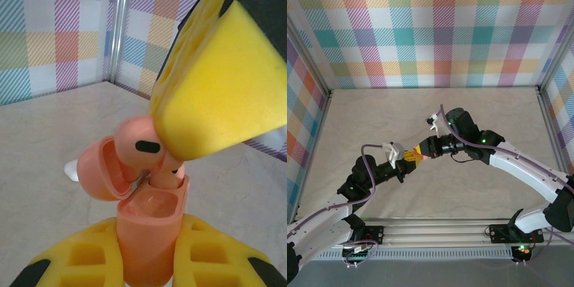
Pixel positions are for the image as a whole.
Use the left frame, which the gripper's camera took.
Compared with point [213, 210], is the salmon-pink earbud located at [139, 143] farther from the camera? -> nope
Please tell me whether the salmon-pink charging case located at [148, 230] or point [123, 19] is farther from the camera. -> Point [123, 19] sits farther back.
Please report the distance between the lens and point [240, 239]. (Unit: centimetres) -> It's 37.4 centimetres away.
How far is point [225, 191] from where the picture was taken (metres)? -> Point [225, 191] sits about 0.469 metres away.
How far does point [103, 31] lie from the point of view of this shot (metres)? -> I'd say 0.804 metres.
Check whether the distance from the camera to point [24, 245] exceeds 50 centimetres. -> nope
